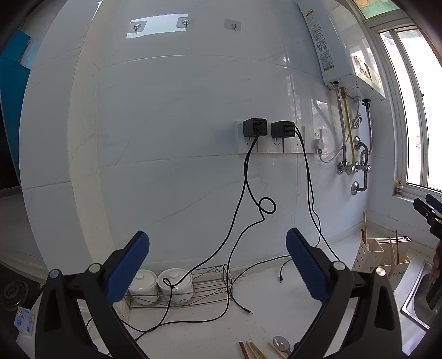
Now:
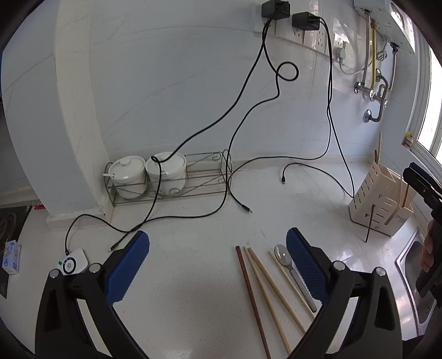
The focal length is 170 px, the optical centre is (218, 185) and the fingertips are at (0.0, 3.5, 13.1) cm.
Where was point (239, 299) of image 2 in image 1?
out of view
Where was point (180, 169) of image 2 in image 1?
[188, 285]
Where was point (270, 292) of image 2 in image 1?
out of view
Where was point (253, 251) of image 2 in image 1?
[254, 344]
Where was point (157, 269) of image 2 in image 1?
out of view
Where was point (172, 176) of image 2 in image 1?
[182, 291]
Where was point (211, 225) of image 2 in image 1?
[217, 327]
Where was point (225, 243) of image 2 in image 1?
[229, 341]
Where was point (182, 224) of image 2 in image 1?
[192, 327]
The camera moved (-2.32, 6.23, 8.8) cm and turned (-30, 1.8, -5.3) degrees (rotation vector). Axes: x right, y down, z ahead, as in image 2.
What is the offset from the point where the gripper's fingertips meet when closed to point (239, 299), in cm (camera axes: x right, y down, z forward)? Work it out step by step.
Same point in image 1: out of view, so can't triangulate
Estimated depth ≈ 24.0 cm
Right of the camera ≈ 3.6 cm
Down from the camera ≈ 19.4 cm
Offset = (right, down, depth) - fingertips = (3.6, 19.4, 24.0) - (0.0, 3.5, 13.1) = (3.6, 15.9, 10.9) cm
Between the fingers? no
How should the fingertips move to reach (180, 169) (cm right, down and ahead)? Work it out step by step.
Same point in image 1: (188, 285)
Lens distortion: too large to triangulate
Estimated depth ≈ 37.3 cm
Right of the camera ≈ -8.5 cm
Down from the camera ≈ -3.5 cm
Offset = (right, down, depth) - fingertips = (-8.5, -3.5, 37.3) - (0.0, 3.5, 13.1) = (-8.5, -7.0, 24.2) cm
Between the fingers? no
